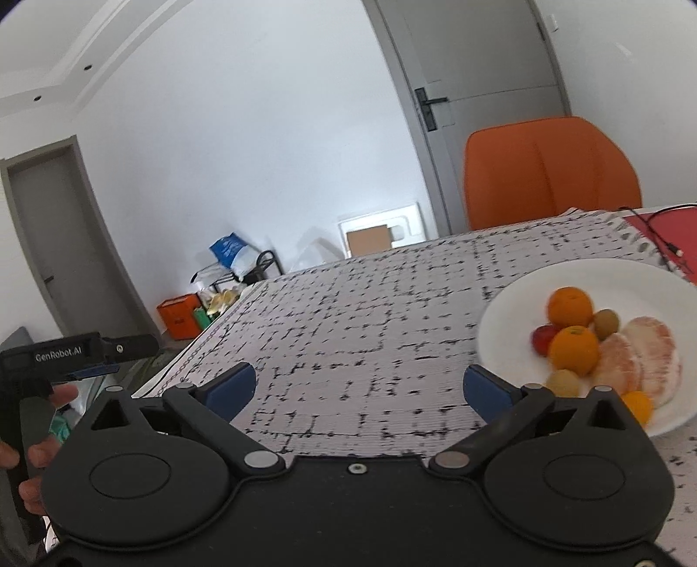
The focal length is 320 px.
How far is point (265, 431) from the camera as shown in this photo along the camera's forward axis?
0.859 ft

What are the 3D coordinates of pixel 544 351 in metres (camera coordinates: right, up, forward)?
(0.143, -0.049, 0.219)

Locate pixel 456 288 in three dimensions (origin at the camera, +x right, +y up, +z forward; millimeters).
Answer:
(113, 0, 367)

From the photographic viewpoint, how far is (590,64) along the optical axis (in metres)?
0.845

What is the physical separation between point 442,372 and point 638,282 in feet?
0.665

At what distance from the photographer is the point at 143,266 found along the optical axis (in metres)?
2.378

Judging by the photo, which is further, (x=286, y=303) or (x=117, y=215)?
(x=117, y=215)

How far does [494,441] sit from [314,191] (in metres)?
1.861

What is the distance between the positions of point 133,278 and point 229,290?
1.179 meters

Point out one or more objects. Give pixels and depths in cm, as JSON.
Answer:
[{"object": "white plate", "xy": [514, 314], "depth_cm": 25.3}]

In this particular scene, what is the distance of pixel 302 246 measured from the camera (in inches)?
78.19

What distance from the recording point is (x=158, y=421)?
74mm

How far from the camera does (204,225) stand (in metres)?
2.063

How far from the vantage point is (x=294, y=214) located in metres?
1.896

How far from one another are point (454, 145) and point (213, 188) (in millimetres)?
1507

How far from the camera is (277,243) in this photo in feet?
6.605

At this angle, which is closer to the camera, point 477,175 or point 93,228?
point 477,175

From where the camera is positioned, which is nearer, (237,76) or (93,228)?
(237,76)
